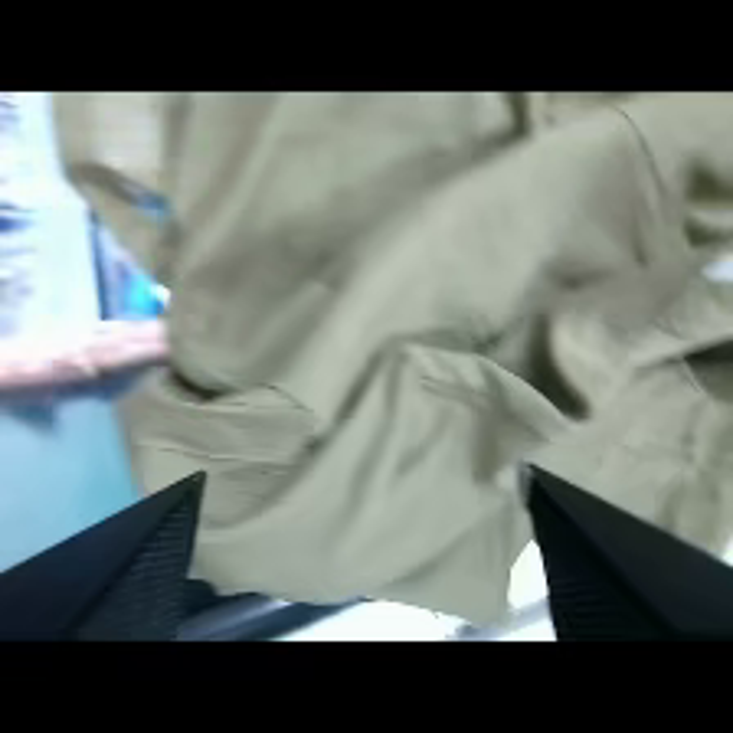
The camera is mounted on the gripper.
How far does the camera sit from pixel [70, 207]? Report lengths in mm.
Approximately 324 millimetres.
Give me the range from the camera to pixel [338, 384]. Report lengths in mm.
I'd say 333 millimetres.
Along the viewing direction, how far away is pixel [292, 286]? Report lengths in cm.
33.9 centimetres, roughly.
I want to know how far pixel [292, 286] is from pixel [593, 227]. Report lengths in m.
About 0.145 metres, straight-line.
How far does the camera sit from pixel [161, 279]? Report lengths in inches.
The camera is 13.4 inches from pixel [161, 279].
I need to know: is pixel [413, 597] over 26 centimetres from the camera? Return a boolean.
true
